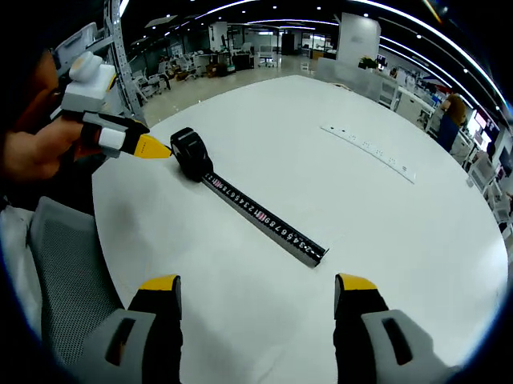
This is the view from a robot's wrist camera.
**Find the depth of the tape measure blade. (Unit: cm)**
about 23.5 centimetres

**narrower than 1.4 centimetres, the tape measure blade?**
no

